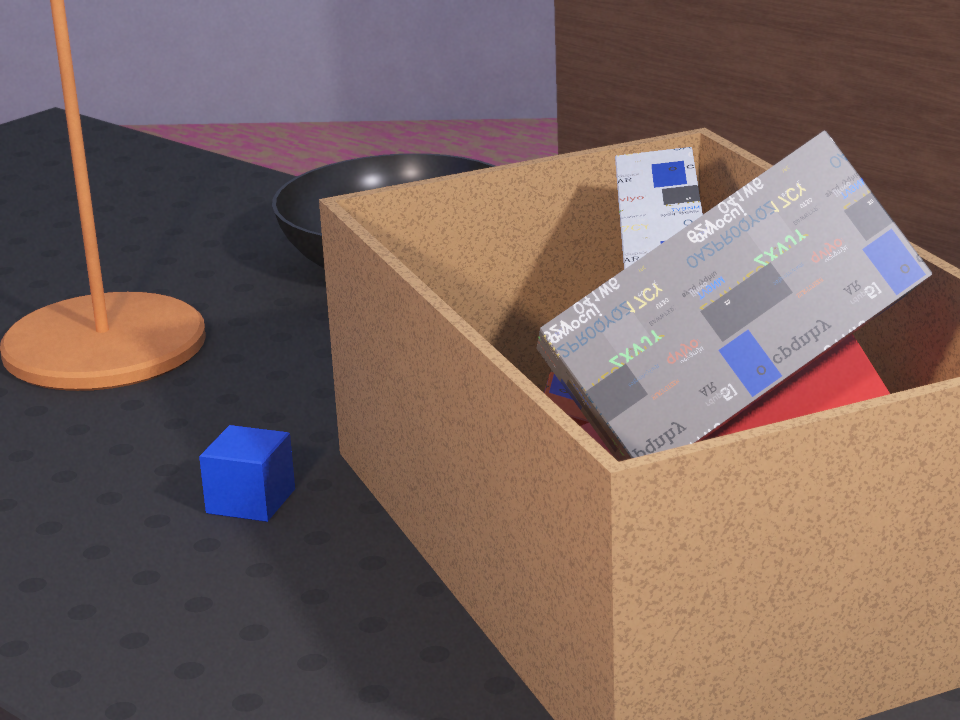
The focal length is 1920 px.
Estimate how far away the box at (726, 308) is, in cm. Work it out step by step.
Actual span ≈ 17.7 cm
Opposite edges: (582, 411), (878, 201)
Apparent span = √((878 − 582)² + (411 − 201)²) = 363 px
Depth = focal length × actual span ÷ apparent span = 1920 × 17.7 ÷ 363 = 93.6 cm
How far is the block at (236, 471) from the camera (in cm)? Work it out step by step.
Actual span ≈ 5.8 cm
Opposite edges: (201, 467), (293, 478)
Apparent span = √((293 − 201)² + (478 − 467)²) = 93 px
Depth = focal length × actual span ÷ apparent span = 1920 × 5.8 ÷ 93 = 119.7 cm
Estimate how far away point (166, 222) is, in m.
1.589
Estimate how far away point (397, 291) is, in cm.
103.3
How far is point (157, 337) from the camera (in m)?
1.345
